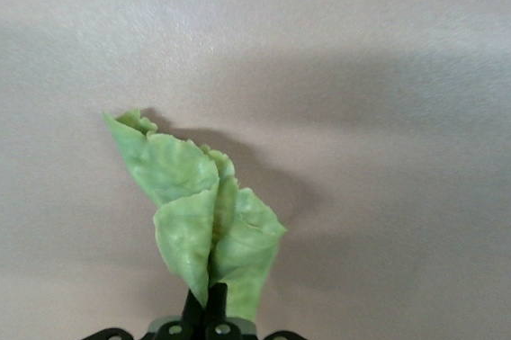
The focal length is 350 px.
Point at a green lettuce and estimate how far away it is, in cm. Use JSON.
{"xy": [218, 234], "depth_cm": 15.3}
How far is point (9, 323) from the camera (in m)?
0.228
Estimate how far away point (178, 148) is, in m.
0.158
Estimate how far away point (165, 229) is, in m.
0.144
